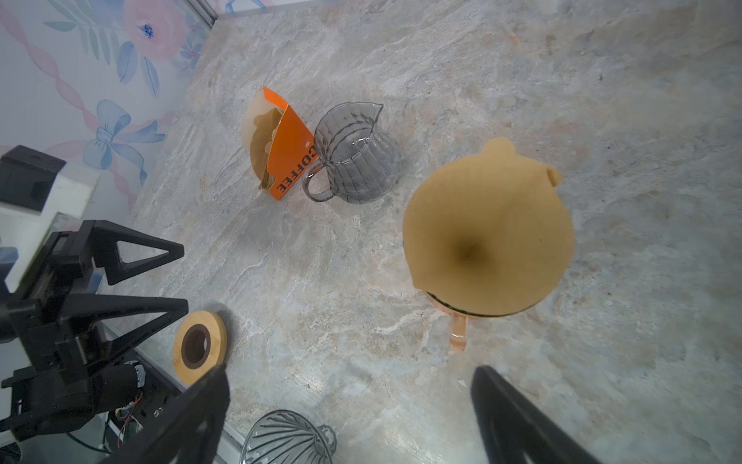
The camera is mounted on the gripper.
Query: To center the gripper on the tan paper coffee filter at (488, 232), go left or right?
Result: Right
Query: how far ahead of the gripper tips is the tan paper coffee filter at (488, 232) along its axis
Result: 0.118 meters
